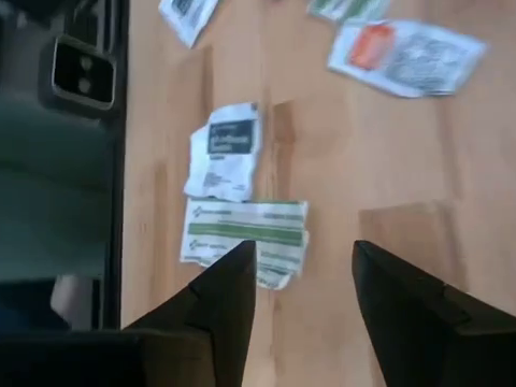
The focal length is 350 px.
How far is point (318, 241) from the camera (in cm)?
16.6
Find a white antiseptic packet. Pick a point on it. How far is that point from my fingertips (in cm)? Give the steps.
Where the fingertips would meet: pixel (310, 252), depth ~ 10.9 cm
White antiseptic packet: pixel (228, 140), depth ~ 20.2 cm
Ahead = object depth - fingertip depth = 20.2 - 10.9 = 9.3 cm
Right of the fingertips ~ -3.8 cm
Down from the fingertips ~ -4.9 cm
Distance = sqrt(ahead**2 + right**2 + down**2) = sqrt(9.3**2 + (-3.8)**2 + (-4.9)**2) = 11.2 cm
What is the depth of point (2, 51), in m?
2.914
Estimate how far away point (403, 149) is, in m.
0.149
